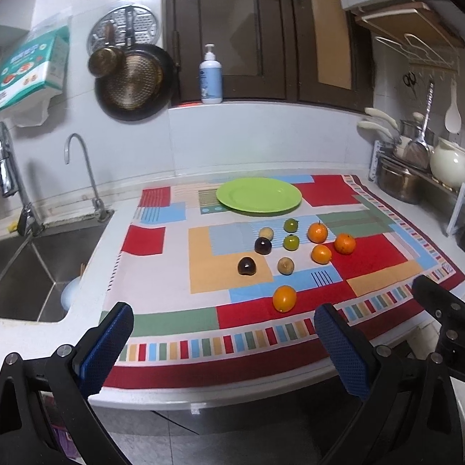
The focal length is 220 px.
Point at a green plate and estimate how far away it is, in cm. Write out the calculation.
Position in the image: (247, 194)
Edges: (216, 195), (301, 195)
Apparent span = 301 − 216 = 85 px
Actual span ≈ 21.8 cm
Distance = focal length × actual span / apparent span = 220 × 21.8 / 85 = 56.4 cm
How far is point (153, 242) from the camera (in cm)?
42.4
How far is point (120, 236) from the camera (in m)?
0.45
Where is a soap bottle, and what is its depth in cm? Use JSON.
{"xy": [211, 69], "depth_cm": 46.0}
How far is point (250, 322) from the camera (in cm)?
26.9
